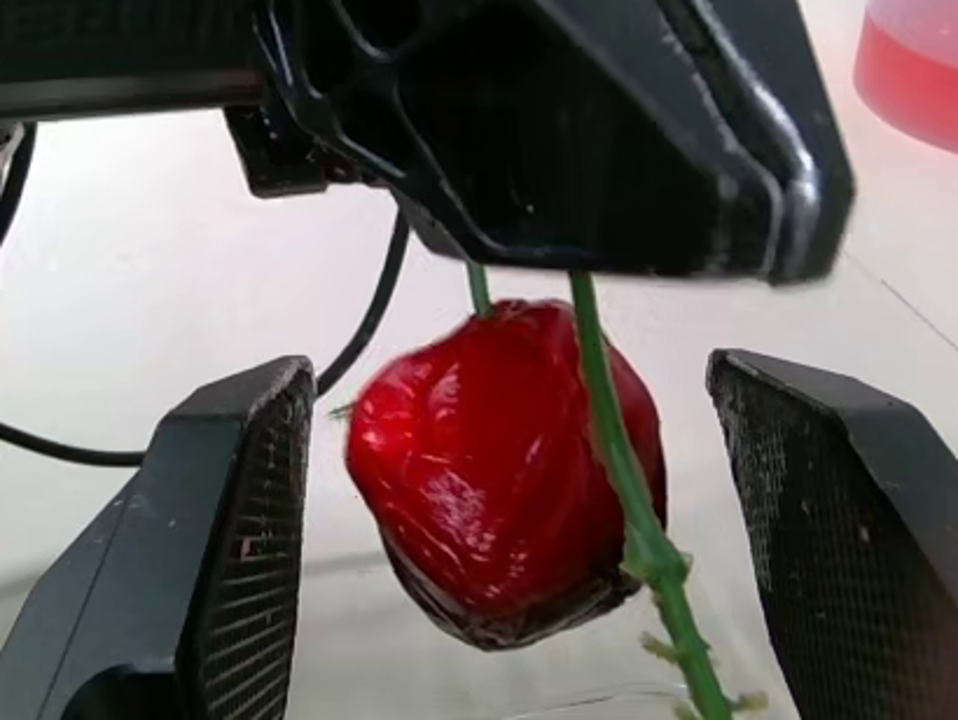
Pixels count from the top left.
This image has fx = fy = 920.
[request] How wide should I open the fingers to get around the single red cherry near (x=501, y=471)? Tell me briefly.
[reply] I'd say 2 cm.
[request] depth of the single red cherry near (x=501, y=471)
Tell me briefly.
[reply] Its depth is about 8 cm.
